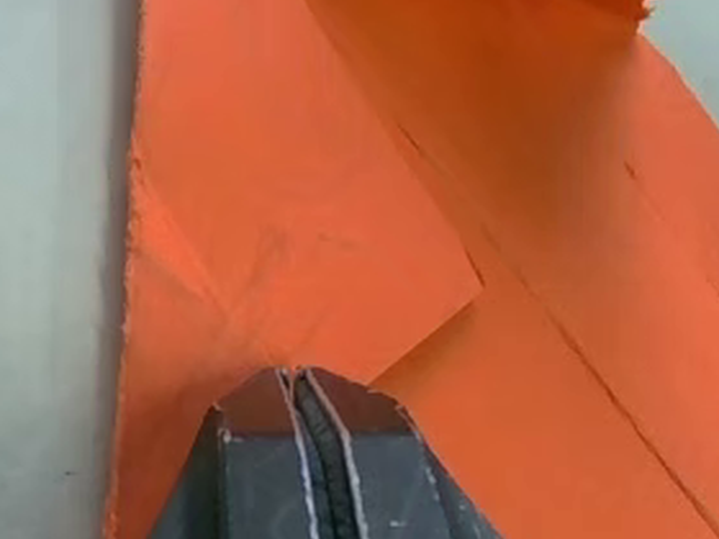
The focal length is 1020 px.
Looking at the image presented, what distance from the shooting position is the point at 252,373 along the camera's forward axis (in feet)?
0.328

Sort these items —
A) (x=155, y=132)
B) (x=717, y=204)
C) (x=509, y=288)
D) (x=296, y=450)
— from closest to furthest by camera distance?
(x=296, y=450) → (x=155, y=132) → (x=509, y=288) → (x=717, y=204)

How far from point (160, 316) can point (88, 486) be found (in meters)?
0.019

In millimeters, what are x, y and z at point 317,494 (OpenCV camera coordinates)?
(-3, 15, 70)

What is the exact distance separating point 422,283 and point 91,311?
0.041 metres

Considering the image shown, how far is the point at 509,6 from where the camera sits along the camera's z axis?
0.520ft

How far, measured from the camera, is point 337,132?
121mm

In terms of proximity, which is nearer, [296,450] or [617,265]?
[296,450]

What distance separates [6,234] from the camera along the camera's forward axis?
0.093 metres

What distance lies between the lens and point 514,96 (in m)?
0.149

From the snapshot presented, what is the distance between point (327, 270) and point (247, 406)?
0.029 m

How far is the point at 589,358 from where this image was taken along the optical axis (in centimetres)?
13.6

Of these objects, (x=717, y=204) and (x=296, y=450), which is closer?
(x=296, y=450)

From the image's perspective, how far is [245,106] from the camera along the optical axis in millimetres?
113

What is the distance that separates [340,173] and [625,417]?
5.0 centimetres

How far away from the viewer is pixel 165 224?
101 mm

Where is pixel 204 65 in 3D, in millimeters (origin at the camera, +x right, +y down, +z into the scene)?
(-17, -22, 112)

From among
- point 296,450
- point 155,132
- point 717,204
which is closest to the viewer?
point 296,450

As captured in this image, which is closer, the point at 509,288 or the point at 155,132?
the point at 155,132

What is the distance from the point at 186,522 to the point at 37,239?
0.121 ft

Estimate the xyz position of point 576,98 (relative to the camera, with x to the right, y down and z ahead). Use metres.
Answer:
(0.032, -0.025, 0.160)

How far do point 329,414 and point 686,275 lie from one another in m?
0.091

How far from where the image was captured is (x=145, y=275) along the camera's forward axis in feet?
0.323
